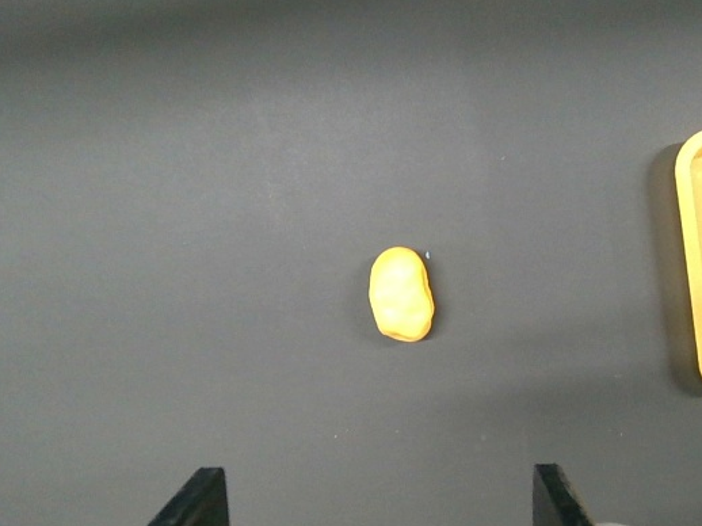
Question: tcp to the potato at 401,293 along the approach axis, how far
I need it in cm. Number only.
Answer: 33.3

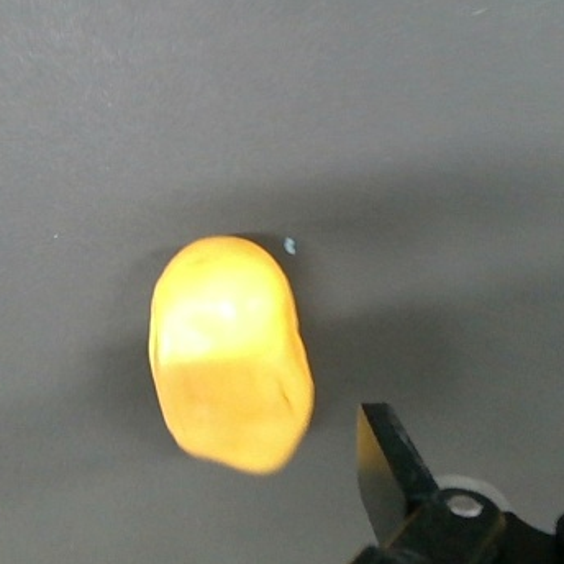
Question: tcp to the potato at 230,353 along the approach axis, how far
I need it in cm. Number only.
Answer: 5.7

